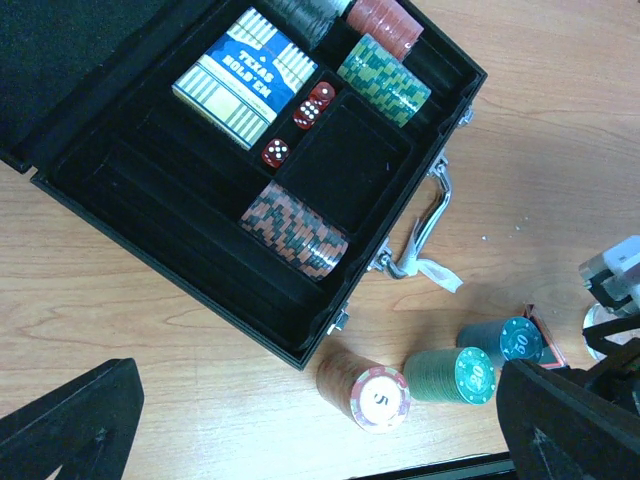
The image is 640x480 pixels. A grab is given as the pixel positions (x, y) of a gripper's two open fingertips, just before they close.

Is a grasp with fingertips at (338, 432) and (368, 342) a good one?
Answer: Yes

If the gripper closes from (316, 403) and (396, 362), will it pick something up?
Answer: Yes

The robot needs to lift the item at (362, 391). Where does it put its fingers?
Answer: [[339, 432], [379, 346]]

